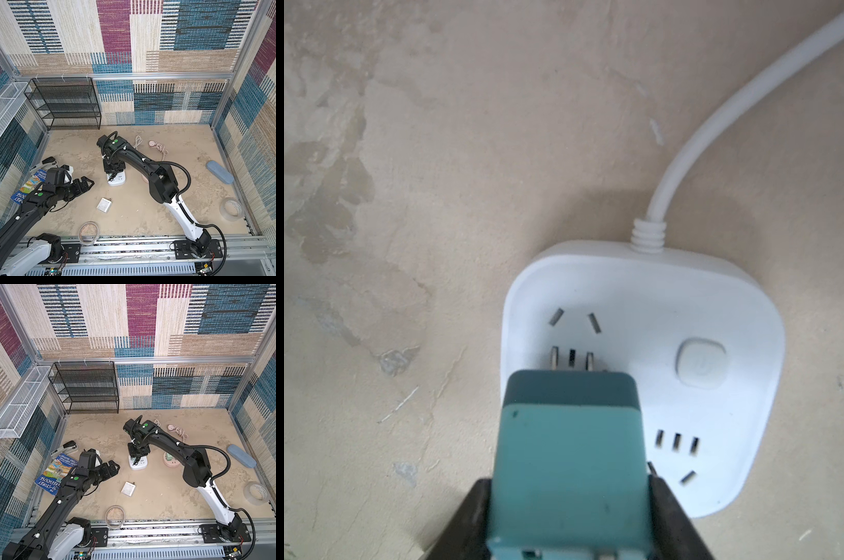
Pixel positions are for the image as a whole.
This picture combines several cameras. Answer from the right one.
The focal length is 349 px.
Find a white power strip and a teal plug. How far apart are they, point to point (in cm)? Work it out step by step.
White power strip: at (711, 299), depth ~ 11.1 cm
Teal plug: at (570, 471), depth ~ 8.7 cm
Offset in the image plane ~ 6.1 cm
Depth offset = 11.1 - 8.7 = 2.4 cm
Total distance = sqrt(offset in the image plane**2 + depth offset**2) = sqrt(6.1**2 + 2.4**2) = 6.6 cm
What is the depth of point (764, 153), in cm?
12.0
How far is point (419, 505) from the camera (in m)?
0.215
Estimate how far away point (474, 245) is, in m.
0.153
